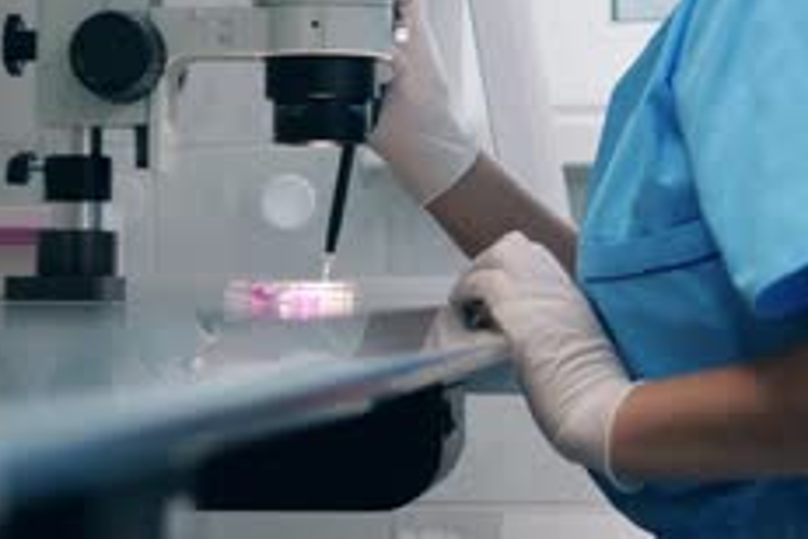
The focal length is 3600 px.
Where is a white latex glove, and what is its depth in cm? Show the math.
Pixel: (550, 348)
Edges: (494, 246), (627, 488)
Span in pixels = √((627 − 494)² + (488 − 246)²) = 276 px
Actual span ≈ 17.2 cm
Depth = focal length × actual span / span in pixels = 3600 × 17.2 / 276 = 224.3 cm
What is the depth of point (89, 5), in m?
2.378
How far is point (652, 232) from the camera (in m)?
2.251
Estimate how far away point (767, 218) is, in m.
2.069
